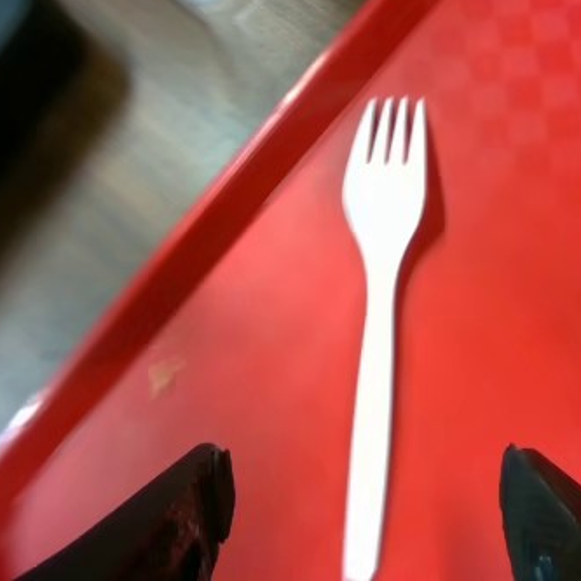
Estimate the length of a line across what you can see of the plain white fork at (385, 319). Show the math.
Actual size ~ 14.2 cm
Edges: (385, 98), (385, 499)
Apparent size = 499 - 98 = 401 px
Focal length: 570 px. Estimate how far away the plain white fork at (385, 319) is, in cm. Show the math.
Depth = focal length * actual size / apparent size = 570 * 14.2 / 401 = 20.2 cm
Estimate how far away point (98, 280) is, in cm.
22.2
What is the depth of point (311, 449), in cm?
20.0
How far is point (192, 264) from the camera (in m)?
0.208
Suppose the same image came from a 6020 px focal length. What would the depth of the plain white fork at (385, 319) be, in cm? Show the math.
Depth = focal length * actual size / apparent size = 6020 * 14.2 / 401 = 213.2 cm
